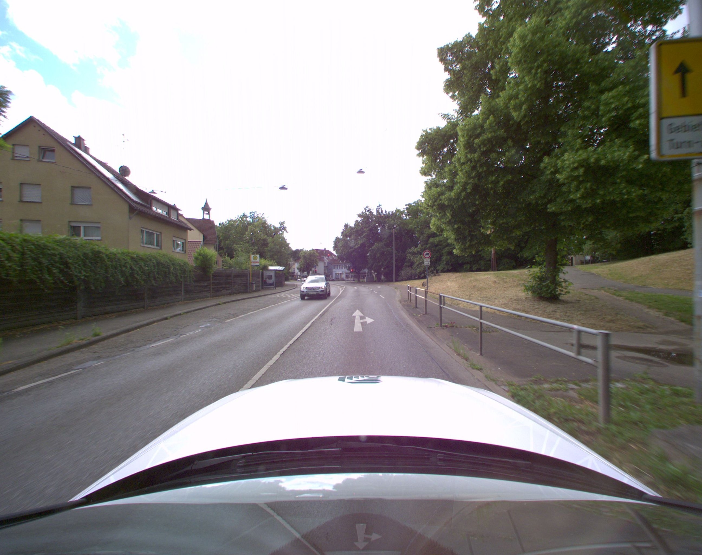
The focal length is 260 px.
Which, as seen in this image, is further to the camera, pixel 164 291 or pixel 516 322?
pixel 164 291

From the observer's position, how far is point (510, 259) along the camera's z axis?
3726cm

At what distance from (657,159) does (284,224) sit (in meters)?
51.6

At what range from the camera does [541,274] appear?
11.3 m

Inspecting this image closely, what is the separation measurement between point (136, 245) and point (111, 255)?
14.0 metres

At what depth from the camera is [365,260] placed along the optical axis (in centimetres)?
6051

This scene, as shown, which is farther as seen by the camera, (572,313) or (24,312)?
(572,313)

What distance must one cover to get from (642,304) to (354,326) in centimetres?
1088

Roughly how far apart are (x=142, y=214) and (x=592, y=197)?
27.8 m

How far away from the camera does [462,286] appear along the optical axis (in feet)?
63.3

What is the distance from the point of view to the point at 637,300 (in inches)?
404

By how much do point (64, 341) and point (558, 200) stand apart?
13529mm

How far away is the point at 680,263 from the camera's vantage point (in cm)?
1571

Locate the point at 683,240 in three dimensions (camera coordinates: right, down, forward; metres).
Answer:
(26.35, -2.79, 21.12)

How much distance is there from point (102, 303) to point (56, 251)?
2.64 meters

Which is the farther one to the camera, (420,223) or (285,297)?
(420,223)

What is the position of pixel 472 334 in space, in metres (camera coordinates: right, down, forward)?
(2.93, 1.44, 6.63)

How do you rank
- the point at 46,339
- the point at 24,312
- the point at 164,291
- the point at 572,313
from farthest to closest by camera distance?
1. the point at 164,291
2. the point at 572,313
3. the point at 24,312
4. the point at 46,339

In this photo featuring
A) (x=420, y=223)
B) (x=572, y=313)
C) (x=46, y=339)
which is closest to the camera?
(x=46, y=339)

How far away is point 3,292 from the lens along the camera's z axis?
658 centimetres

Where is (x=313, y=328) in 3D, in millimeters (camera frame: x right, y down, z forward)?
(-1283, 1566, 7905)

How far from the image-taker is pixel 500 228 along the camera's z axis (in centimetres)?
1060

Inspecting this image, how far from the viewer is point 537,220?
32.8 feet
